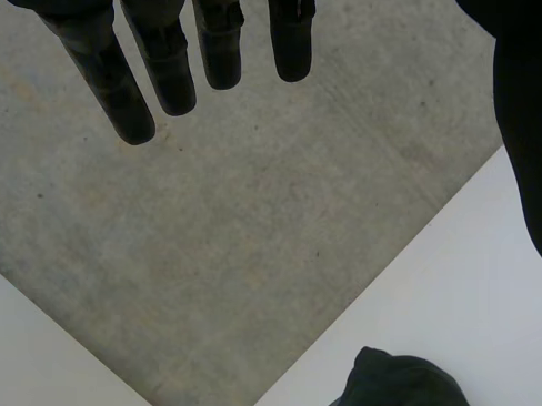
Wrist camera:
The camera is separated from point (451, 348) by 0.41 metres.
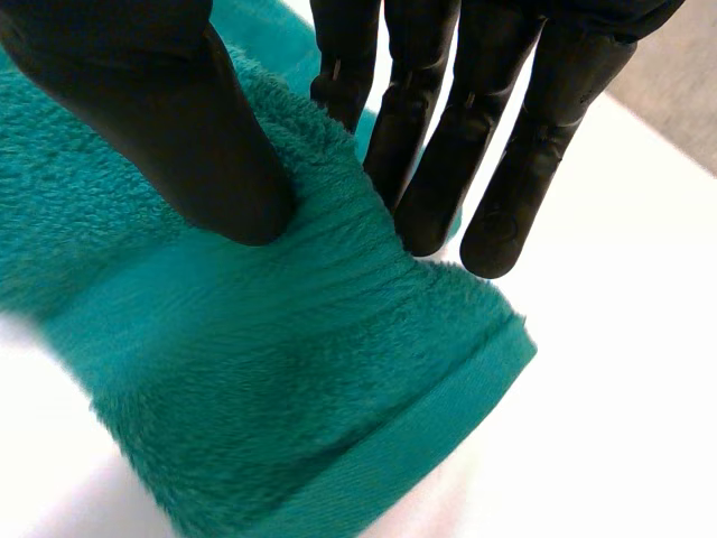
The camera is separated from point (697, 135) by 0.54 metres.
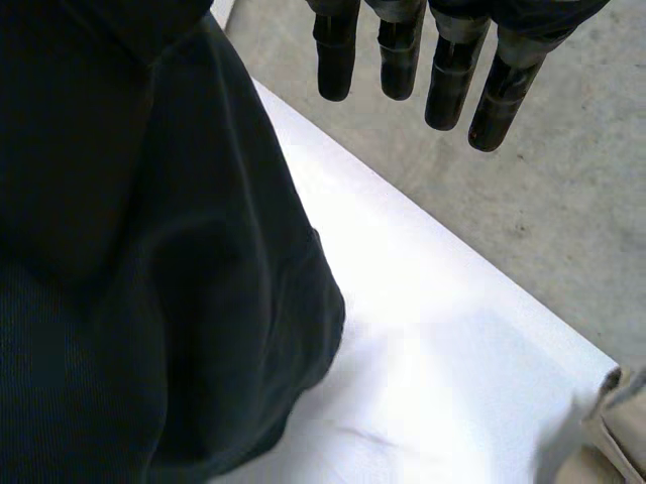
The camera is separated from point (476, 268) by 0.62 metres.
